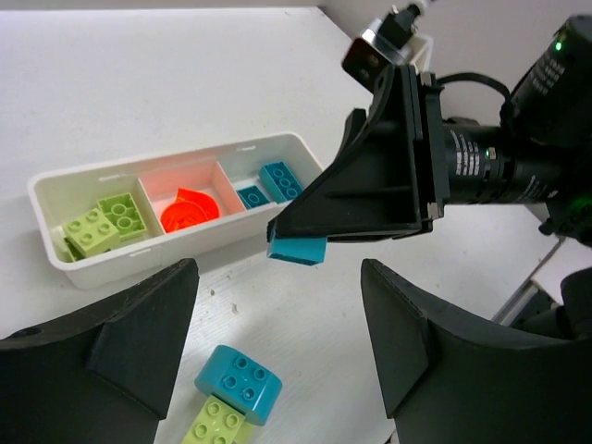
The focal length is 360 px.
The cyan-blue lego at [231, 376] and the yellow-green lego at [91, 233] differ in distance from the gripper's fingertips, and the closer object is the cyan-blue lego.
Which way the white tray at [62, 194] moves to reach the cyan-blue lego at [231, 376], left or right in the image: right.
Sliding the white tray at [62, 194] over to the cyan-blue lego at [231, 376] would move it in the image in this vertical direction: down.
